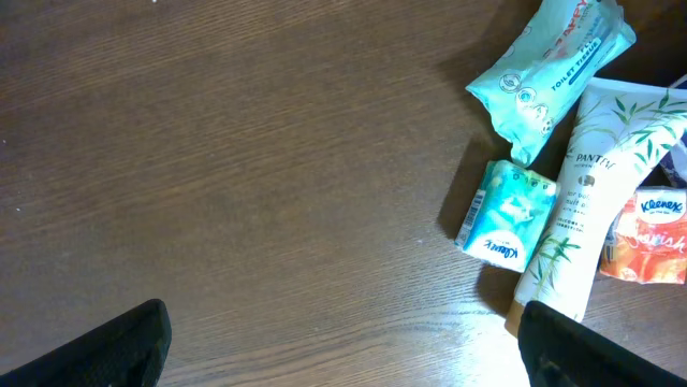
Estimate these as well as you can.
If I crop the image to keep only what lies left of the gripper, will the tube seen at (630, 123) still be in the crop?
No
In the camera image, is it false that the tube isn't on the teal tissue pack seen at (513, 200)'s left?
No
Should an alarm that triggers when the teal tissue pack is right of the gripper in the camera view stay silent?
No
